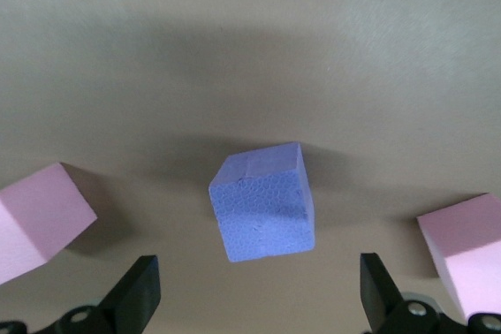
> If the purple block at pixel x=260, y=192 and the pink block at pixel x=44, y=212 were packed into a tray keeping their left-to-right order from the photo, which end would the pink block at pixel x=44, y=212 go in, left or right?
left
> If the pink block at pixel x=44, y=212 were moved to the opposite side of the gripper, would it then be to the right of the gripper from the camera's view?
yes
